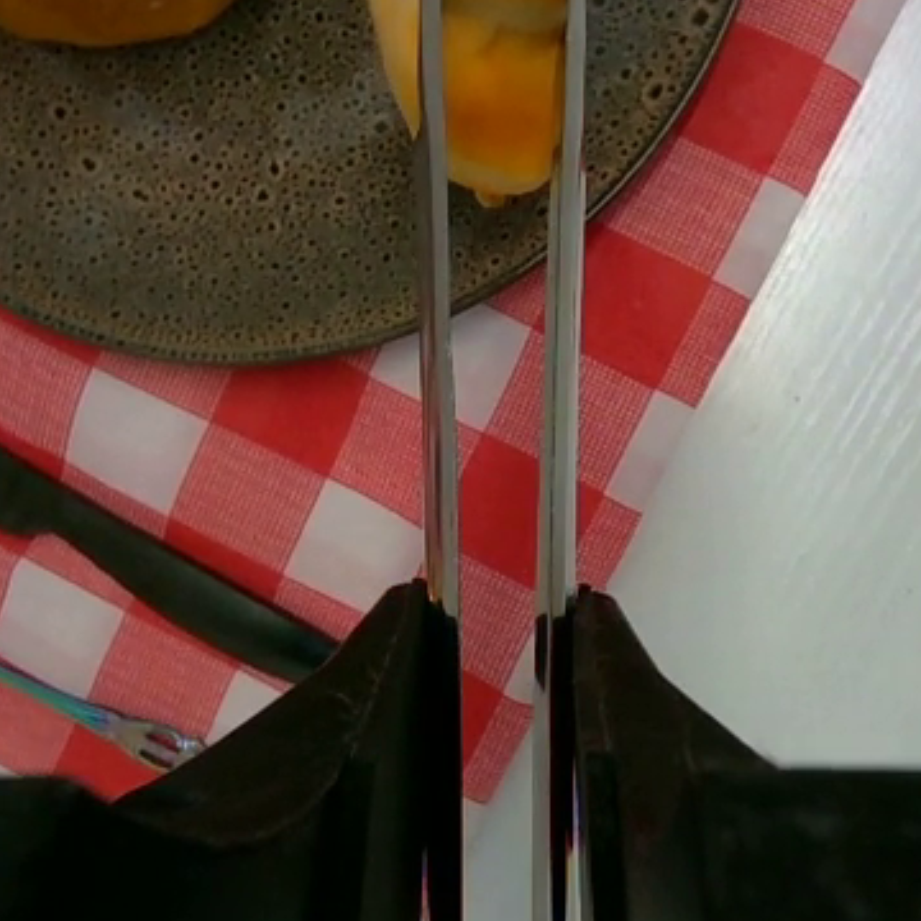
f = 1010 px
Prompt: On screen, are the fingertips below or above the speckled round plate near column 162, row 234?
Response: Below

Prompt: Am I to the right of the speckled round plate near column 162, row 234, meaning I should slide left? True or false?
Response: True

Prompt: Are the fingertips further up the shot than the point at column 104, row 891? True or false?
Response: True

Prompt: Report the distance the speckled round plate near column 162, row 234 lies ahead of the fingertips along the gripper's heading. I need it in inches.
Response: 4.8

